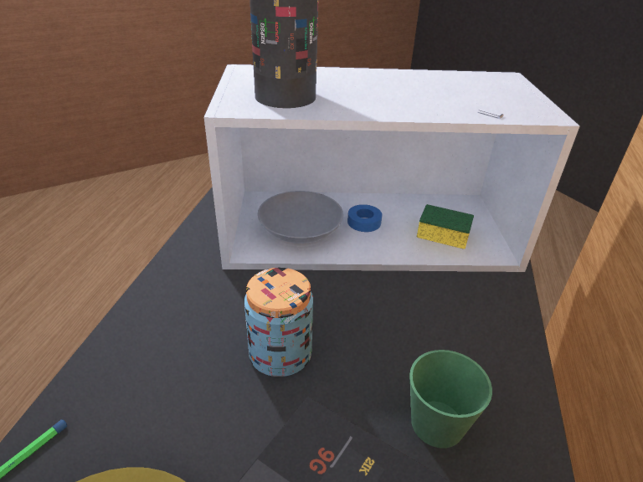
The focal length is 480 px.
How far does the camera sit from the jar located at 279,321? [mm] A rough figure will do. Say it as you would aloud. Five hundred forty-six millimetres.
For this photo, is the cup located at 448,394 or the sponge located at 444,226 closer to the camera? The cup.
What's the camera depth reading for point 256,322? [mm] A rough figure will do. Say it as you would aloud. Five hundred fifty-four millimetres.
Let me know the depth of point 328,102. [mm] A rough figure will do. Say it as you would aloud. Six hundred eighty-one millimetres.
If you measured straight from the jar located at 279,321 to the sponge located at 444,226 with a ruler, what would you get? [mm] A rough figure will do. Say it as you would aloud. Three hundred eighty-three millimetres.
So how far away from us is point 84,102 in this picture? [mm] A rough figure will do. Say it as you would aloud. Two thousand four hundred forty-three millimetres.
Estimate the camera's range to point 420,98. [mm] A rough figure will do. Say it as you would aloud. Seven hundred seven millimetres.
